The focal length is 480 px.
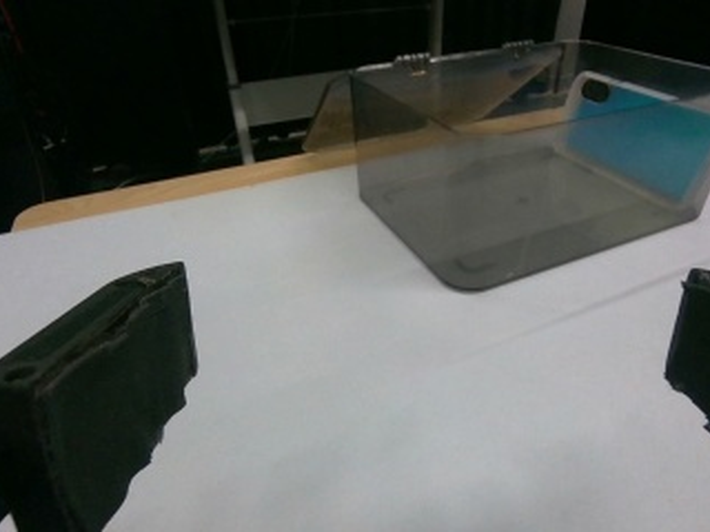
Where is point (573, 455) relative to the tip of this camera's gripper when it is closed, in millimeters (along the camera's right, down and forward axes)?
(75, 73, 84)

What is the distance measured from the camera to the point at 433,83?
38.8cm

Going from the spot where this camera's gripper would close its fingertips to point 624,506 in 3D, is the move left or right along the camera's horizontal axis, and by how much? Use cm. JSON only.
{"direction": "right", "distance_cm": 8.7}

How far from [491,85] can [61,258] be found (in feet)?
1.196

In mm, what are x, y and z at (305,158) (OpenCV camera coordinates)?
(-52, -114, 513)

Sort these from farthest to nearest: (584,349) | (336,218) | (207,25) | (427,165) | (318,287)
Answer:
1. (207,25)
2. (336,218)
3. (318,287)
4. (427,165)
5. (584,349)

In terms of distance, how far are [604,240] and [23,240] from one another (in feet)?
1.375

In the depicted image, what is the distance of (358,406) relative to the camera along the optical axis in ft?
0.742

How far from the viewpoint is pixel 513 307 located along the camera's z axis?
0.910ft

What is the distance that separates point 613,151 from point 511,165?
0.074 m

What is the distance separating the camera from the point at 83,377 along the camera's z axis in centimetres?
6.3

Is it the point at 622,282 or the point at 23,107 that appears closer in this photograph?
the point at 622,282

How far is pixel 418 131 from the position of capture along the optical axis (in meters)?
0.272

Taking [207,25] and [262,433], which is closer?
[262,433]

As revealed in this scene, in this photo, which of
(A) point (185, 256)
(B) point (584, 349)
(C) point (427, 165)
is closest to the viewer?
(B) point (584, 349)

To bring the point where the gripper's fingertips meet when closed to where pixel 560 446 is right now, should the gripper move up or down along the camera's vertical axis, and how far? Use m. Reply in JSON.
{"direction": "down", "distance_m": 0.070}

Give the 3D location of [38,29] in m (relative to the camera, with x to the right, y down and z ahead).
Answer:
(-0.960, -0.721, 1.524)

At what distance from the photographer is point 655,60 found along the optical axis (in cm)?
35.2

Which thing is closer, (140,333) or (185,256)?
(140,333)

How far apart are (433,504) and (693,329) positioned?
0.137m

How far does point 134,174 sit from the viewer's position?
68.91 inches

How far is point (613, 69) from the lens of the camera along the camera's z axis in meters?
0.387

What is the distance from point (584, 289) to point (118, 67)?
165.3 cm

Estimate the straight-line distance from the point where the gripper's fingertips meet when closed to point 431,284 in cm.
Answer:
19.0

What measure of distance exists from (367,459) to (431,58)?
309mm

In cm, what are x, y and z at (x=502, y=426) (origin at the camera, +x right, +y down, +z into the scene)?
(6.6, 7.2, 21.1)

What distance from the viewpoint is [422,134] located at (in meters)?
0.267
